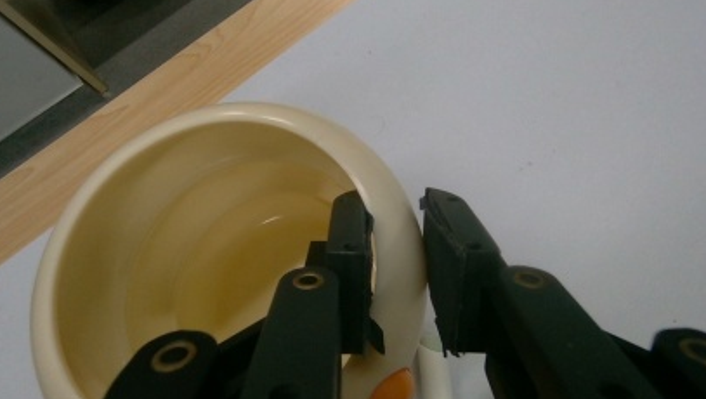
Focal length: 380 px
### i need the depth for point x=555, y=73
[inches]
9

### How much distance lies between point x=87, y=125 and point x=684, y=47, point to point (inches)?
16

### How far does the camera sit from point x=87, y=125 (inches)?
12

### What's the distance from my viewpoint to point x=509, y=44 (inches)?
9

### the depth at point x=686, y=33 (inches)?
8

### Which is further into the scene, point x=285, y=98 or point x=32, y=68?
point x=32, y=68

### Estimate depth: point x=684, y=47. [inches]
8

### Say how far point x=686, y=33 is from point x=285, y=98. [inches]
10

